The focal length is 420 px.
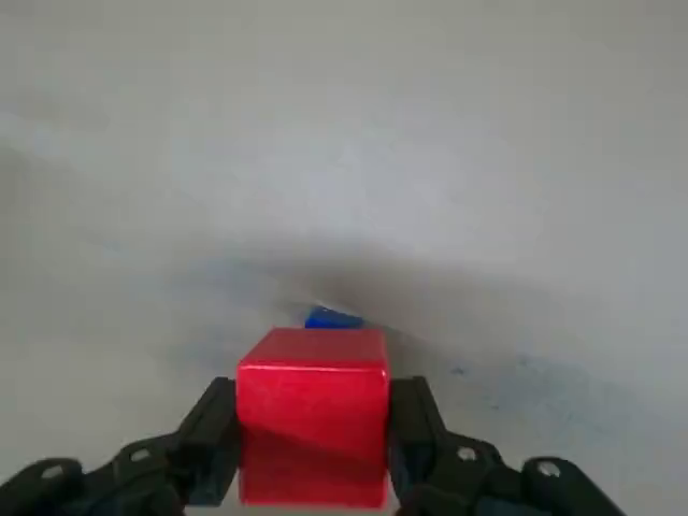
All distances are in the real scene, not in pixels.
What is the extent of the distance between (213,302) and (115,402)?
0.304 ft

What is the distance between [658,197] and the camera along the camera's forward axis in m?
0.245

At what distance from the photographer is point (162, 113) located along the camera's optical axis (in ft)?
0.830

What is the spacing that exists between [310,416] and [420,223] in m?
0.156

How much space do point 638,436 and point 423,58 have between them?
0.265 metres

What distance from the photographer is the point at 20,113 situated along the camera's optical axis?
256 millimetres

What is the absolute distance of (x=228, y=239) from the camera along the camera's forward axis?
0.256m

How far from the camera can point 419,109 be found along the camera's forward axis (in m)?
0.247

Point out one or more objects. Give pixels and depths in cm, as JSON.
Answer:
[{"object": "blue wooden cube", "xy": [331, 318], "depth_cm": 24.2}, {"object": "red wooden cube", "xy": [313, 415], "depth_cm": 12.3}]

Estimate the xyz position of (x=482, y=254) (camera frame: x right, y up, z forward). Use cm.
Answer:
(8.1, 0.5, 25.1)

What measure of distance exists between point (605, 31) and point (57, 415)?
41.2cm

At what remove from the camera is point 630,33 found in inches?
9.44

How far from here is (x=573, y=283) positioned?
0.250 meters

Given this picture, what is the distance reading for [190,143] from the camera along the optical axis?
253 millimetres

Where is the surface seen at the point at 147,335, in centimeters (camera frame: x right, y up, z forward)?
(-12.6, -4.6, 26.2)
